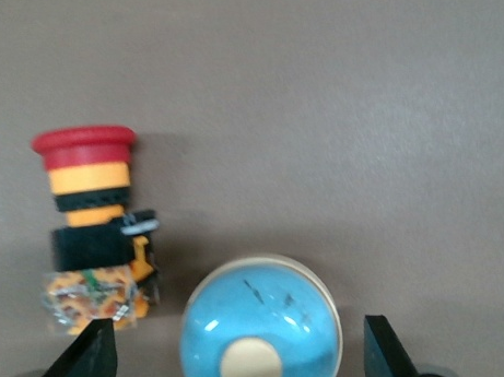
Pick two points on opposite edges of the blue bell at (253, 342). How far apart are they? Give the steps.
True span ≈ 5.9 cm
Edge pixels: (180, 342), (341, 342)
Apparent span = 341 − 180 = 161 px
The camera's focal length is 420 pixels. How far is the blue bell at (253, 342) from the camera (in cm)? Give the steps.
Depth = focal length × true span / apparent span = 420 × 5.9 / 161 = 15.4 cm
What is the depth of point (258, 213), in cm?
18.1
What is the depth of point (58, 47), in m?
0.193
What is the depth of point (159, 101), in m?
0.187
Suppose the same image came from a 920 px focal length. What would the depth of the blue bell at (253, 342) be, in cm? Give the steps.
Depth = focal length × true span / apparent span = 920 × 5.9 / 161 = 33.7 cm
